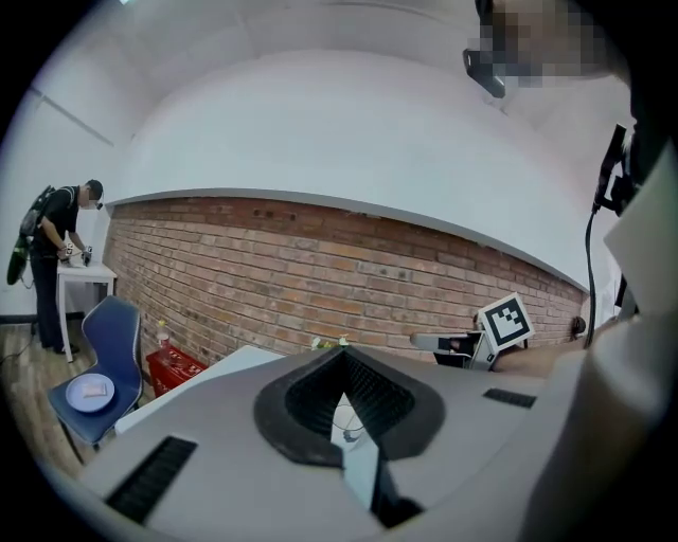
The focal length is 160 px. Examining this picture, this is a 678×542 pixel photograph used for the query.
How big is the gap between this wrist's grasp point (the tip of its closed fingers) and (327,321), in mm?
577

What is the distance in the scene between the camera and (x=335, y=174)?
56.6cm

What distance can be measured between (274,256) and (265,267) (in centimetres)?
6.5

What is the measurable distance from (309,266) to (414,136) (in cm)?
78.8

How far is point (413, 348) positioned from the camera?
2.107ft

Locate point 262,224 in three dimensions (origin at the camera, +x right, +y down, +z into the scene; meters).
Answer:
(-0.364, -0.213, 0.700)

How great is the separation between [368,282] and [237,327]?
64.4cm

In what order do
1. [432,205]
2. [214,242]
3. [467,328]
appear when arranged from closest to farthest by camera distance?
[432,205] < [467,328] < [214,242]

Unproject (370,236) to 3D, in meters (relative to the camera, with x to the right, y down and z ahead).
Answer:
(0.137, -0.146, 0.685)

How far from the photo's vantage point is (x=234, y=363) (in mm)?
484

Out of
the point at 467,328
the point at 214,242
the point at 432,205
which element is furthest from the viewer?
the point at 214,242

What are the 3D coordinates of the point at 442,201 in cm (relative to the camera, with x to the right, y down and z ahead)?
(41.9, -27.7, 55.4)

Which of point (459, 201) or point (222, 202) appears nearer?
point (459, 201)

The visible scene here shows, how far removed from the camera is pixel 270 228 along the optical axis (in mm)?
698

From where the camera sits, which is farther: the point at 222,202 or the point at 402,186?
the point at 222,202

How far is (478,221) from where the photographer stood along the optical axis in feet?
1.798

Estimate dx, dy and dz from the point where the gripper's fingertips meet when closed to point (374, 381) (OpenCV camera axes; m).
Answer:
(0.011, 0.006, -0.036)

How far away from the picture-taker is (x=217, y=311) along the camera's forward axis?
66.9 centimetres

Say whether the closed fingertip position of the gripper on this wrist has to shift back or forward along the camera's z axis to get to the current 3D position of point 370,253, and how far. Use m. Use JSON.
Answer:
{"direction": "forward", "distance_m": 0.570}

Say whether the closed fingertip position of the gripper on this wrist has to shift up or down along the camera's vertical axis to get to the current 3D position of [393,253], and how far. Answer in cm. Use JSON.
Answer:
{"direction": "up", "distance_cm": 12.5}

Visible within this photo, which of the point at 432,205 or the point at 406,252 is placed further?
the point at 406,252

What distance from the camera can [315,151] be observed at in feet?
1.889

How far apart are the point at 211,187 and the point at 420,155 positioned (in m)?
0.958

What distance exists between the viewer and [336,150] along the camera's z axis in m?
0.574

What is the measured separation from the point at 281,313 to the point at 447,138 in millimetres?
1185

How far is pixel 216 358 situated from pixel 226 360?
293mm

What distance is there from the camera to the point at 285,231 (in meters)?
0.695
